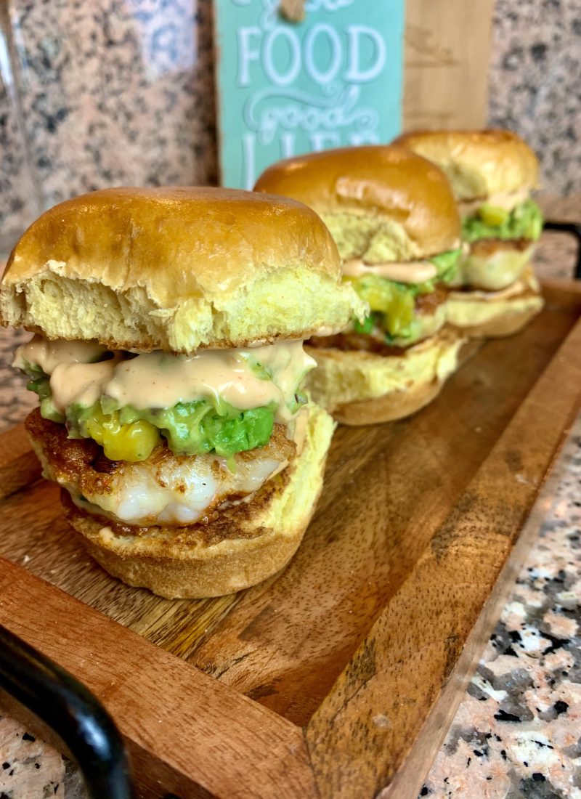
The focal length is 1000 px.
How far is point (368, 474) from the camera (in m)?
0.313
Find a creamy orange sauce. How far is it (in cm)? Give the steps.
Pixel: (175, 375)
Edges: (17, 364), (302, 375)
Size in the image = sqrt((302 - 17)^2 + (375 - 364)^2) = 285 px
True size: about 7.1 cm
Depth = focal length * true size / size in the image = 1000 * 7.1 / 285 = 24.9 cm
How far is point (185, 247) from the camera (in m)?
0.237
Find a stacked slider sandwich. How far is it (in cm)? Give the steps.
Pixel: (384, 273)
Edges: (370, 146), (396, 417)
Size in the image = sqrt((396 - 370)^2 + (417 - 146)^2) = 272 px
True size: about 9.0 cm
Depth = focal length * true size / size in the image = 1000 * 9.0 / 272 = 33.1 cm
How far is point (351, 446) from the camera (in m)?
0.329
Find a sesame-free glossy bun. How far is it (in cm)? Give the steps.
Pixel: (373, 200)
Edges: (266, 169), (458, 226)
Size in the image = sqrt((458 - 266)^2 + (226 - 169)^2) = 200 px
True size: about 6.5 cm
Depth = focal length * true size / size in the image = 1000 * 6.5 / 200 = 32.5 cm
